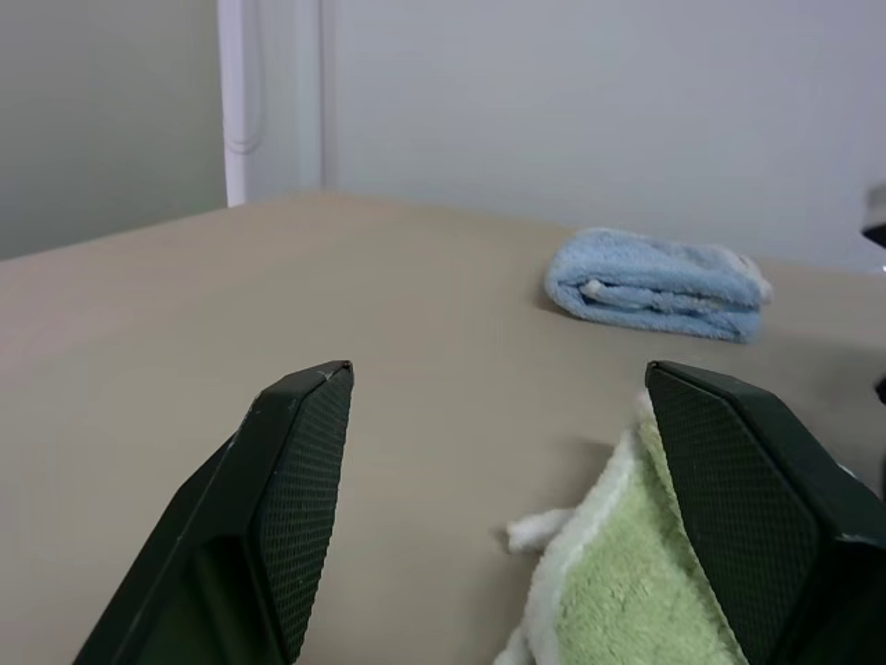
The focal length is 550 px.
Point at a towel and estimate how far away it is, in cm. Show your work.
Pixel: (616, 277)
Edges: (550, 267), (769, 301)
Apparent span = √((769 − 550)² + (301 − 267)²) = 222 px
True span ≈ 16.5 cm
Distance = focal length × true span / apparent span = 550 × 16.5 / 222 = 40.9 cm
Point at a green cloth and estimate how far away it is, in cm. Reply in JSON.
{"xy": [638, 603], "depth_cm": 16.0}
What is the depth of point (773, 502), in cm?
6.5
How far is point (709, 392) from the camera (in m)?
0.081
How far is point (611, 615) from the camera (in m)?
0.156
